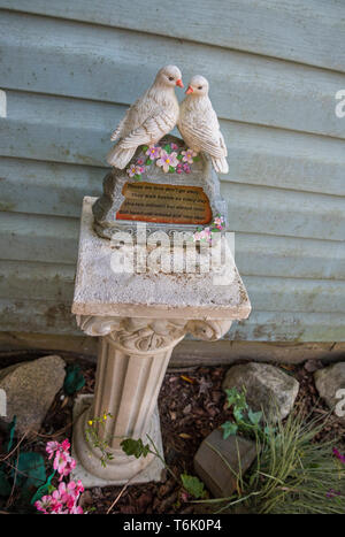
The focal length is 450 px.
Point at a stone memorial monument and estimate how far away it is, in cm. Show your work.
Location: (152, 269)
Endpoints: (114, 483), (179, 73)
Size in the image = √((179 − 114)² + (483 − 73)²) = 415 px
Real size ≈ 70.6 cm
Distance = focal length × real size / size in the image = 450 × 70.6 / 415 = 76.6 cm
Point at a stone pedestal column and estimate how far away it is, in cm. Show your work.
Location: (139, 346)
Endpoints: (100, 484), (148, 250)
Size in the image = √((148 − 100)² + (484 − 250)²) = 239 px
Real size ≈ 41.8 cm
Distance = focal length × real size / size in the image = 450 × 41.8 / 239 = 78.7 cm
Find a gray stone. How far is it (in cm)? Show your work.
Location: (263, 388)
Endpoints: (228, 370), (293, 401)
Size in the image = √((293 − 228)² + (401 − 370)²) = 72 px
Real size ≈ 20.9 cm
Distance = focal length × real size / size in the image = 450 × 20.9 / 72 = 130.6 cm
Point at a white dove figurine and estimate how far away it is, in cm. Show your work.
Location: (147, 117)
Endpoints: (114, 166), (179, 70)
Size in the image = √((179 − 114)² + (166 − 70)²) = 116 px
Real size ≈ 17.8 cm
Distance = focal length × real size / size in the image = 450 × 17.8 / 116 = 69.1 cm
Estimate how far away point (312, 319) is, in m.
1.337
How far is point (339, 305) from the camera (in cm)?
131.2
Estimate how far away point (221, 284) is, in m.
0.772
